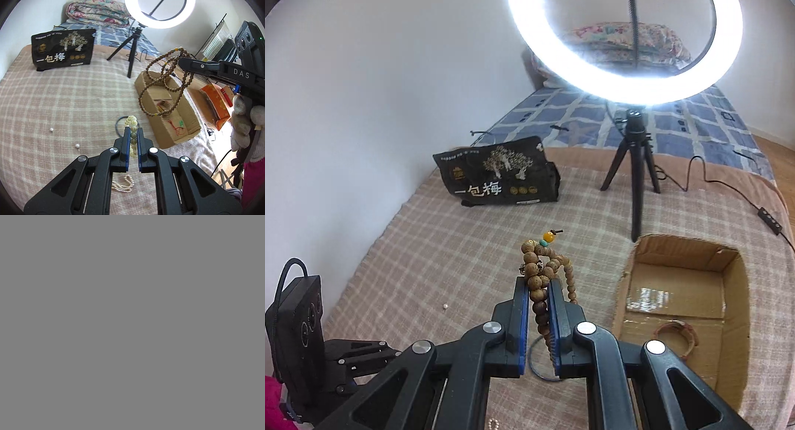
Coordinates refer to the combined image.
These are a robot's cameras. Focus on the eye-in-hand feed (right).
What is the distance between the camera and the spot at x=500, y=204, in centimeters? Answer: 48.5 cm
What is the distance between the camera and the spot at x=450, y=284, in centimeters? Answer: 37.9 cm
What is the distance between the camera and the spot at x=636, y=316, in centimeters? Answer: 25.7 cm
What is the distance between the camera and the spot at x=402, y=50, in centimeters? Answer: 45.3 cm
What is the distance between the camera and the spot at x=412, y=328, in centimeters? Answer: 33.0 cm
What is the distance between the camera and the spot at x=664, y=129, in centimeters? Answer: 57.8 cm
